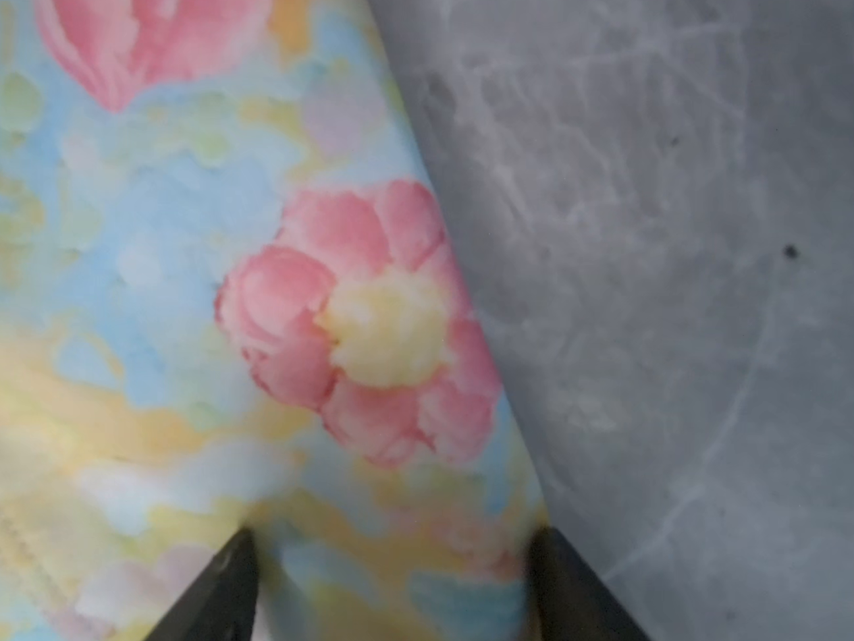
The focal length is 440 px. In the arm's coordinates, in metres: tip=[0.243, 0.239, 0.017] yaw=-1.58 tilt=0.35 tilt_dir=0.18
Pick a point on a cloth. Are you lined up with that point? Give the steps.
Cloth: pixel (131, 329)
Going straight down, the gripper lands at: (391, 539)
Error right in the picture ≈ -0.047 m
Error up in the picture ≈ 0.046 m
Picture right, in the arm's axes = (cos(yaw), sin(yaw)) = (cos(-1.58), sin(-1.58)) = (-0.009, -1.000)
Picture up, in the arm's axes = (-sin(yaw), cos(yaw)) = (1.000, -0.009)
Move = error right × picture right + error up × picture up = -0.047 × (-0.009, -1.000) + 0.046 × (1.000, -0.009) = (0.046, 0.047) m
New position = tip + move = (0.243, 0.239) + (0.046, 0.047) = (0.289, 0.286) m
Distance to move = √(0.046² + 0.047²) = 0.066 m
Lined up (within 0.02 m)? 0.066 ≥ 0.02, so no
